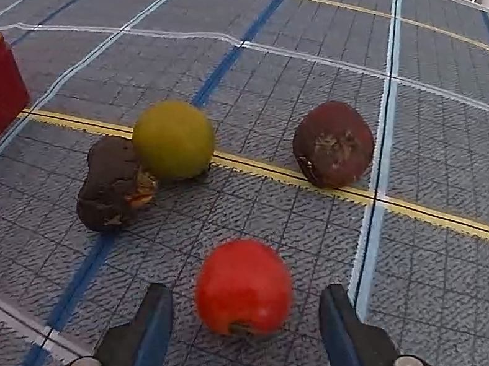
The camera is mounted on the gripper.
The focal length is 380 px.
If a waterline drawn on the image rose steadily from its bottom edge, which of the red tomato seen at (246,285) or the dark fruit seen at (332,142) would it reach last?

The dark fruit.

If the dark fruit seen at (332,142) is struck on the side facing toward the red tomato seen at (246,285), which way does it get knocked from the camera's view, right or left?

Right.

If a robot told to pick up whichever of the red tomato seen at (246,285) or the dark fruit seen at (332,142) is on the right grabbed the wrong one, which did it grab?

The red tomato.

